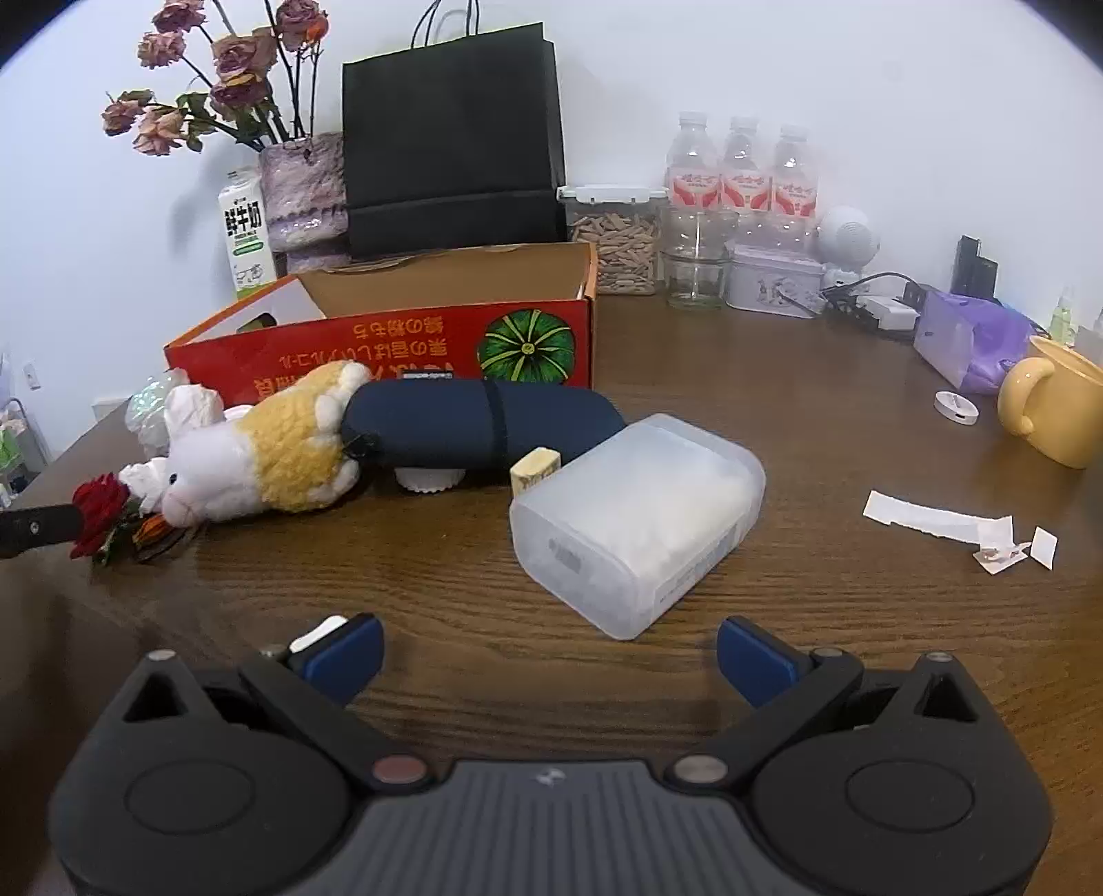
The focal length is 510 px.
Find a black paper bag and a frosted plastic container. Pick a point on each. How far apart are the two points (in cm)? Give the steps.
Black paper bag: pixel (453, 131), depth ≈ 45.9 cm
Frosted plastic container: pixel (618, 533), depth ≈ 17.5 cm
Offset in the image plane ≈ 44.1 cm
Depth offset = 45.9 - 17.5 = 28.4 cm
Straight-line distance = √(offset in the image plane² + depth offset²) = √(44.1² + 28.4²) = 52.5 cm
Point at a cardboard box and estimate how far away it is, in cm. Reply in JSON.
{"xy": [507, 312], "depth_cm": 28.6}
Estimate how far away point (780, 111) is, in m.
0.461
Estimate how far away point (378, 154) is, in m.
0.479
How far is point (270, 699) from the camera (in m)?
0.067
